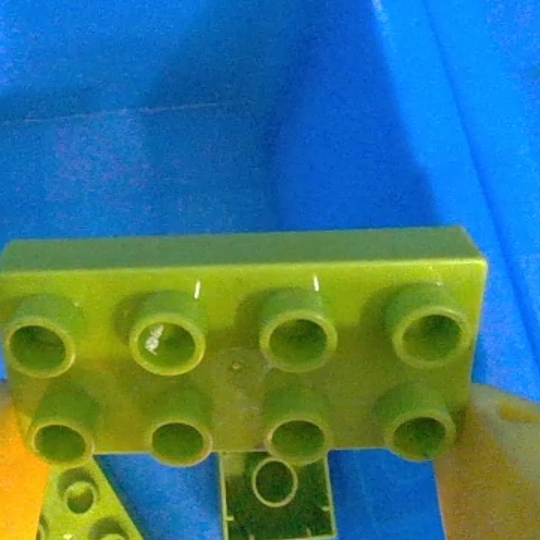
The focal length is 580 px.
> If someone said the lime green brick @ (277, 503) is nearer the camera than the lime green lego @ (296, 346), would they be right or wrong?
wrong
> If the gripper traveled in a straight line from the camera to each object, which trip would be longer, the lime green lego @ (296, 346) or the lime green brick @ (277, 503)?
the lime green brick
